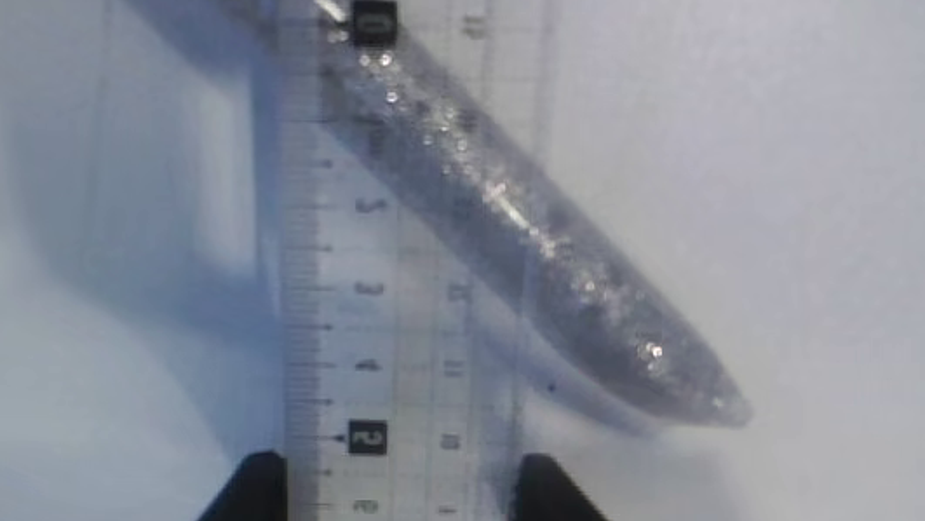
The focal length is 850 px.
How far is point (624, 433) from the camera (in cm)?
12.2
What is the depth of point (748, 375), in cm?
11.9
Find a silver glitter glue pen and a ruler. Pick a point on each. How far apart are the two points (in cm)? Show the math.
Silver glitter glue pen: pixel (450, 162), depth ≈ 10.3 cm
Ruler: pixel (401, 392), depth ≈ 11.6 cm
Difference across the image ≈ 3.0 cm
Depth difference = 11.6 − 10.3 = 1.3 cm
Straight-line distance = √(difference across the image² + depth difference²) = √(3.0² + 1.3²) = 3.3 cm
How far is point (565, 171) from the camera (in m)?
0.110
